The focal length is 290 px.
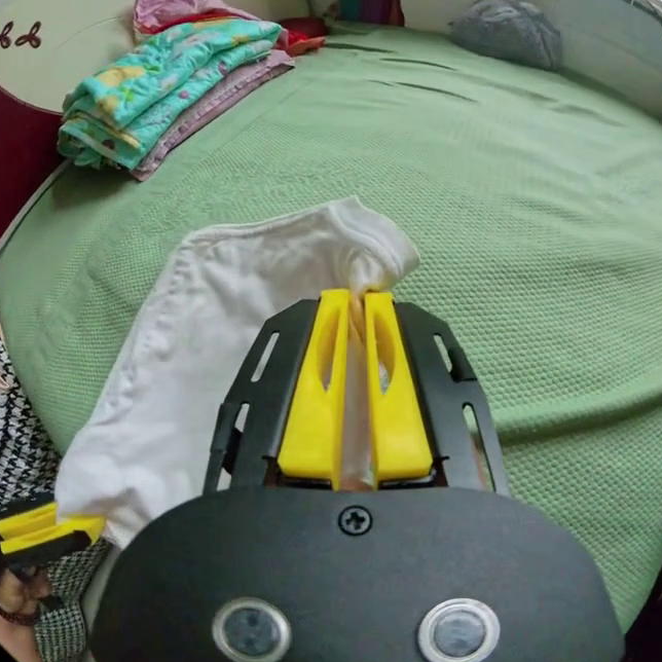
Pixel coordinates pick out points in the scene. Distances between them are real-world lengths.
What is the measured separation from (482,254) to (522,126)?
353 millimetres

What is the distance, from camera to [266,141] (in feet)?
1.30

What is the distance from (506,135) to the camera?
0.34m

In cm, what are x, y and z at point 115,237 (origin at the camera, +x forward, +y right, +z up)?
(35.6, -33.0, 12.9)

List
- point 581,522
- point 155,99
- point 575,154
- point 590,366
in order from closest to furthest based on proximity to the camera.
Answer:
point 581,522 → point 590,366 → point 575,154 → point 155,99

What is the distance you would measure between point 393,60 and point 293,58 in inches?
11.92

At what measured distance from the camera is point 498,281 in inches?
9.38

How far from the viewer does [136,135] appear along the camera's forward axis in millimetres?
367

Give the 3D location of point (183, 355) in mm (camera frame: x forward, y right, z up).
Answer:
(257, -140, -25)

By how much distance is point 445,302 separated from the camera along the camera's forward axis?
0.781 feet

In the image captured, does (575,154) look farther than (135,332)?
Yes

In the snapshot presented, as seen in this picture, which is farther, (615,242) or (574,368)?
(615,242)

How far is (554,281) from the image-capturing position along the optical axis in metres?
0.23

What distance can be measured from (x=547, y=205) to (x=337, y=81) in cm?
51.6

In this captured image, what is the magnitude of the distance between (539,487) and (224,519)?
23.2 cm

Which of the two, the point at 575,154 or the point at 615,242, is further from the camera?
the point at 575,154

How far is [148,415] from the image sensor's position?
0.24 m

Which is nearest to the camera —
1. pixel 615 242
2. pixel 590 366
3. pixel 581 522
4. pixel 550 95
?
pixel 581 522

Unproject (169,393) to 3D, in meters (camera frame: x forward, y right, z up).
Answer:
(0.249, -0.153, -0.060)

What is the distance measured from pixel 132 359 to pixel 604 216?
588mm

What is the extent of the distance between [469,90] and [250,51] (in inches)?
19.70

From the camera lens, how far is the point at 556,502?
0.527 ft

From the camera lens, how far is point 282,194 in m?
0.32
